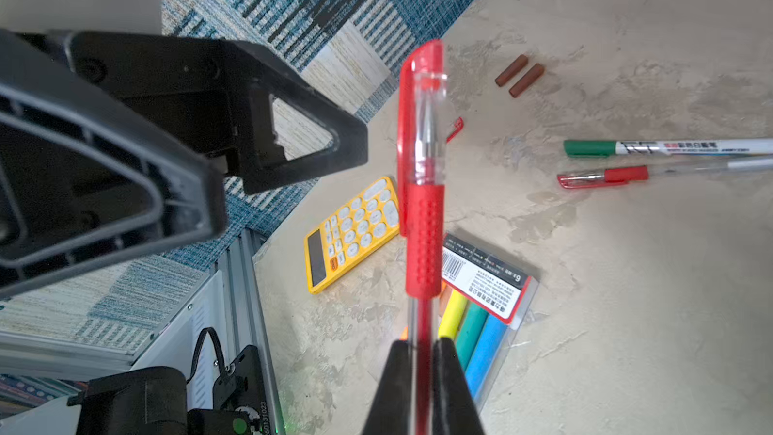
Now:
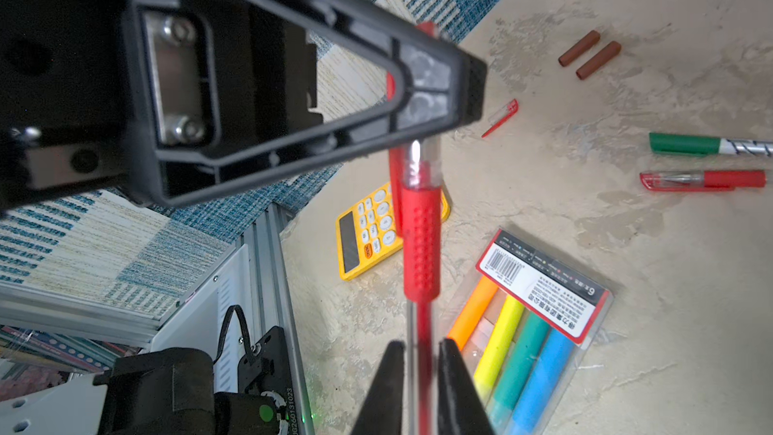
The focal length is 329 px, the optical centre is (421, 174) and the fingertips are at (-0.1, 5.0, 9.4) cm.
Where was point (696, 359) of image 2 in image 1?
[600, 326]
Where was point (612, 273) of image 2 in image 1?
[538, 262]
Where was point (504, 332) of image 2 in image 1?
[450, 322]
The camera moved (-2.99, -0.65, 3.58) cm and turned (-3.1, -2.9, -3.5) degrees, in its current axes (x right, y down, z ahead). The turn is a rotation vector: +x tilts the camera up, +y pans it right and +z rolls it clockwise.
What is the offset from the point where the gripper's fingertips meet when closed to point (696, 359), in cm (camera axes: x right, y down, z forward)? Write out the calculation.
Same point in image 1: (600, 326)
Lens distortion: small
Without the rotation = (600, 326) rotated by (3.1, 2.9, 3.5) degrees = (608, 320)
Shift in x = 608 − 696 = -88 px
Pixels from centre = 608 − 421 = 187 px
Depth = (focal length × move right − pixels from centre × move ahead) / shift = (329 × (-2.99) − 187 × 3.58) / (-88) = (-983.71 − 669.46) / (-88) = -1653.17 / (-88) = 18.8 cm
Right of the camera ≈ 15.8 cm
Down from the camera ≈ 9.9 cm
Offset = (right, down, depth) − fingertips = (15.8, 9.9, 18.8) − (-0.1, 5.0, 9.4) = (15.9, 4.9, 9.4) cm
Is that point where the fingertips would close? no
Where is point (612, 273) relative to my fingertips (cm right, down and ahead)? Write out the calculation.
Same point in image 1: (538, 262)
Lens distortion: small
Without the rotation = (538, 262) rotated by (3.1, 2.9, 3.5) degrees = (550, 252)
Shift in x = 550 − 612 = -62 px
Pixels from centre = 550 − 421 = 129 px
Depth = (focal length × move right − pixels from centre × move ahead) / shift = (329 × (-2.99) − 129 × 3.58) / (-62) = (-983.71 − 461.82) / (-62) = -1445.53 / (-62) = 23.3 cm
Right of the camera ≈ 13.6 cm
Down from the camera ≈ 6.6 cm
Offset = (right, down, depth) − fingertips = (13.6, 6.6, 23.3) − (-0.1, 5.0, 9.4) = (13.7, 1.6, 13.9) cm
Is that point where the fingertips would close? no
